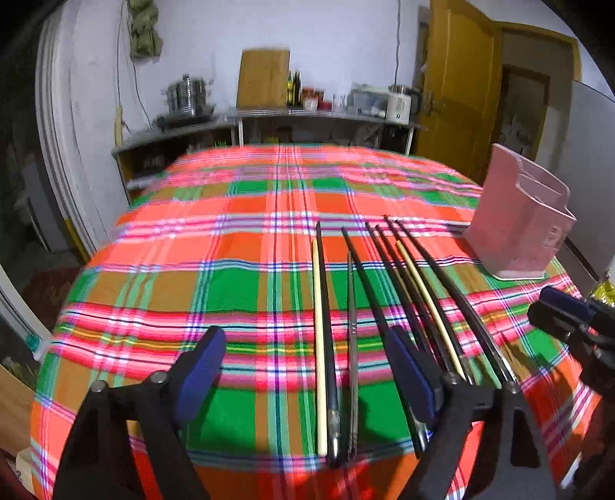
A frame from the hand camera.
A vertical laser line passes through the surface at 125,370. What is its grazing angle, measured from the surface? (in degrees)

approximately 90 degrees

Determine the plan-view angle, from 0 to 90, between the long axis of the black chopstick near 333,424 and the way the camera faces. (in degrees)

approximately 7 degrees

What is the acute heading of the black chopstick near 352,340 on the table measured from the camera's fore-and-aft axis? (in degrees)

approximately 0 degrees

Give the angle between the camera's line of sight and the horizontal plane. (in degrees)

approximately 40 degrees

